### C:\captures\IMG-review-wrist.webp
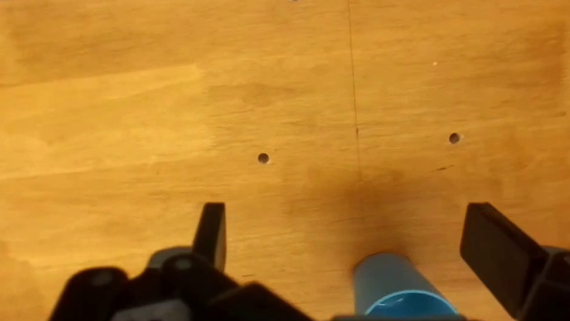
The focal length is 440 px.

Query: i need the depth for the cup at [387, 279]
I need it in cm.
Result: 34.1 centimetres.
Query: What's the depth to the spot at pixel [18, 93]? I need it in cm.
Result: 36.0 centimetres.
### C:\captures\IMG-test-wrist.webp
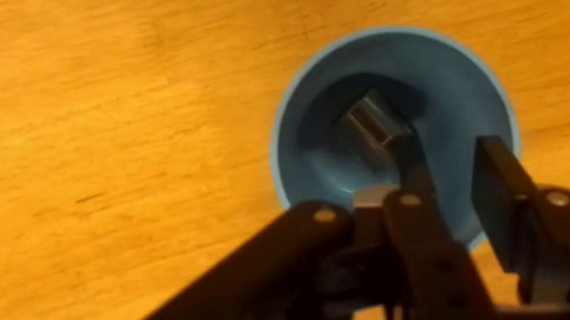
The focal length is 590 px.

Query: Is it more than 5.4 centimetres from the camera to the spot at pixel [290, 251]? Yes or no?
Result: Yes.
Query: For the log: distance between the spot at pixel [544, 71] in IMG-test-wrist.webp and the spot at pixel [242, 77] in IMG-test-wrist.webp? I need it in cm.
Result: 13.6 centimetres.
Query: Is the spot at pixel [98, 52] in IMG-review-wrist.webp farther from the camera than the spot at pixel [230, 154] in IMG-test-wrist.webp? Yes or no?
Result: Yes.
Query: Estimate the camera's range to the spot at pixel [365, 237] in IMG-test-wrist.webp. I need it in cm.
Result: 11.9 centimetres.
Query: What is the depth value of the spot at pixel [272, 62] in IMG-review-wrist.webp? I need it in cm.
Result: 35.5 centimetres.
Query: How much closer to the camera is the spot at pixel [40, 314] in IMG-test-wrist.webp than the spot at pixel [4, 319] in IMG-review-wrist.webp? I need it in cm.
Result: 14.3 centimetres.
